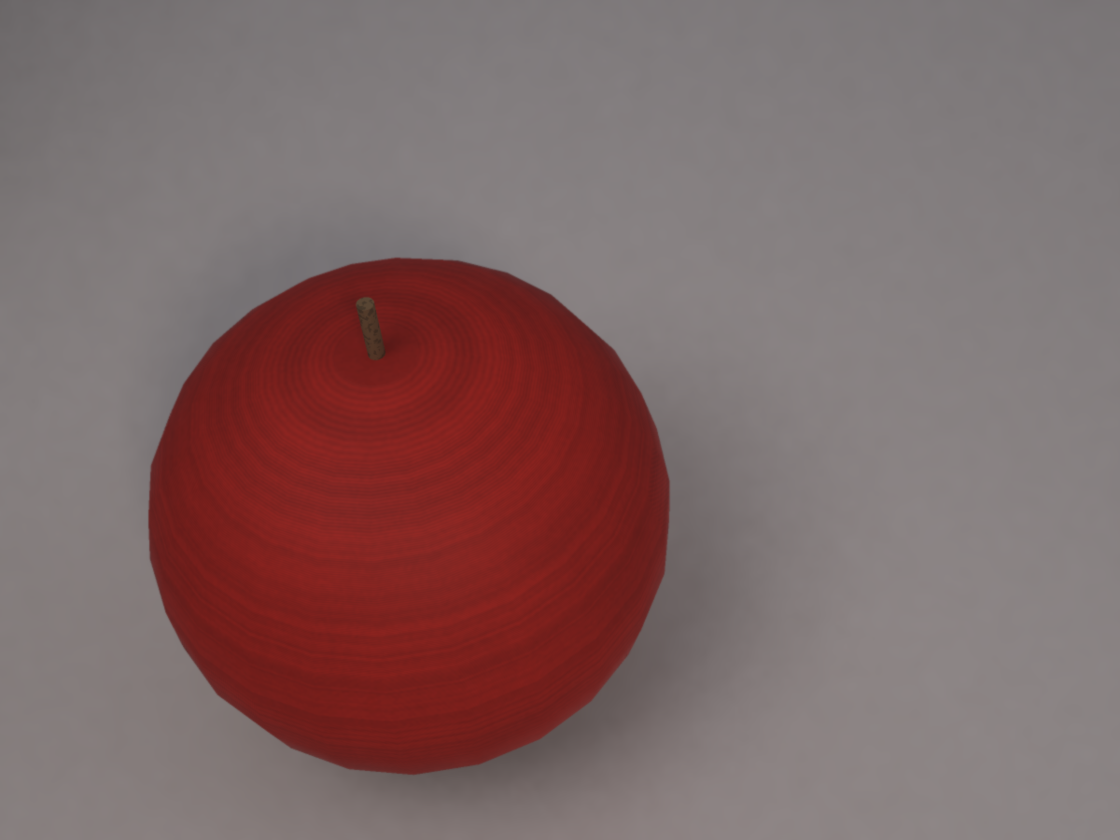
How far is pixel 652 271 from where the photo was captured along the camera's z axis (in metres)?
0.32

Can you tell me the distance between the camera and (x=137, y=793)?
0.25 metres

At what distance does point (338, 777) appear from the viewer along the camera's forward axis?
246 mm

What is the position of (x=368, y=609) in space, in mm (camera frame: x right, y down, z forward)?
(-26, 25, 193)

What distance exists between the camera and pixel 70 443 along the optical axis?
297 mm

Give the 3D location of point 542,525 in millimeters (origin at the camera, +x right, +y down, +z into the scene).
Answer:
(-2, 15, 198)

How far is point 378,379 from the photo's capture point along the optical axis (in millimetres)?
200

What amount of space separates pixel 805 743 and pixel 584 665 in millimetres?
55

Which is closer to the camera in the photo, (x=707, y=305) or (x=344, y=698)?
(x=344, y=698)

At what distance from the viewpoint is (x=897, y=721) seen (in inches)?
9.70

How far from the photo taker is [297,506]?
0.20 metres

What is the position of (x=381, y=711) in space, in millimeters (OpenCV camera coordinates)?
(-25, 41, 201)

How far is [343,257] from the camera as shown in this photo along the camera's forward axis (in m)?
0.33

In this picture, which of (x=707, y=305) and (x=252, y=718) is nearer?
(x=252, y=718)

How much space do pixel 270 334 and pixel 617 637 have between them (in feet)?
0.23

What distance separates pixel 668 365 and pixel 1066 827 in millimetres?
119

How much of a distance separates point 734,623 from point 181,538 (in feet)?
0.34

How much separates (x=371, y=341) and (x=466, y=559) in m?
0.03

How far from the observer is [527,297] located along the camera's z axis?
0.22m

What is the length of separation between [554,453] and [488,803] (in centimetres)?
7.3
